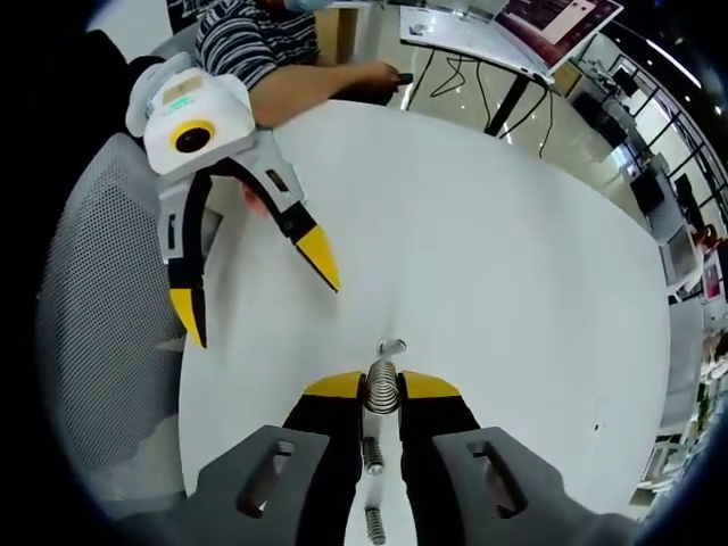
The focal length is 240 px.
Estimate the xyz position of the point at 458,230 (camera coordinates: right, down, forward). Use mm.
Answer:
(100, -46, 266)

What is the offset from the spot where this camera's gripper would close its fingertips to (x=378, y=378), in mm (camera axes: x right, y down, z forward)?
(-2, -8, -15)

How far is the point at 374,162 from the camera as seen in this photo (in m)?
0.29

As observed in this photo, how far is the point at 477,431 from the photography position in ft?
0.18

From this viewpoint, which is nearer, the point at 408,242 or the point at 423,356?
the point at 423,356

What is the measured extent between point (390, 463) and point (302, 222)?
22.6 cm

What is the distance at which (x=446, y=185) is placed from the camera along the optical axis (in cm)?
28.7

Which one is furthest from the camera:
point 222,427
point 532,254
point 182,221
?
point 532,254

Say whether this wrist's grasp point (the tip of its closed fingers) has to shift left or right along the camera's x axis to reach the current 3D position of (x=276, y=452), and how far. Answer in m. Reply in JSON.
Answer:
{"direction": "left", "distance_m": 0.031}

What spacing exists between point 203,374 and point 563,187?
610 millimetres

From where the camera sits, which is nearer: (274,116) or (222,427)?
(222,427)

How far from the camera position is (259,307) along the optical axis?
215 millimetres

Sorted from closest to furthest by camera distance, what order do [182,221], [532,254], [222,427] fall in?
[182,221], [222,427], [532,254]

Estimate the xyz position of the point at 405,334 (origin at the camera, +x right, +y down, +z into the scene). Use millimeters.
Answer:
(30, 61, 220)

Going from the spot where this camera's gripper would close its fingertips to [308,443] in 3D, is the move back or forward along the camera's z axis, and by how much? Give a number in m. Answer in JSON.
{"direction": "back", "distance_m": 0.073}

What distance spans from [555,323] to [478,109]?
1857 mm

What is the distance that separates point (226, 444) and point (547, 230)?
1.593ft

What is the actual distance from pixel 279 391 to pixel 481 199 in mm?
323

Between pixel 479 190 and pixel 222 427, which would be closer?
pixel 222 427

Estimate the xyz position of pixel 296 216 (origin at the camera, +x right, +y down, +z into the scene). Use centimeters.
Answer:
(-5.3, -3.6, 15.7)

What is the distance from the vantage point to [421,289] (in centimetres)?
23.7

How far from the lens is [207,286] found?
8.49 inches

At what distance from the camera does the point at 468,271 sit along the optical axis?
0.25 m

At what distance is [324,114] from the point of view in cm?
31.6

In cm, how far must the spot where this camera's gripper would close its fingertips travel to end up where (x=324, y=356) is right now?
9.5

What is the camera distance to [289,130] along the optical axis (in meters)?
0.30

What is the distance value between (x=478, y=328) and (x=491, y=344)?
0.080ft
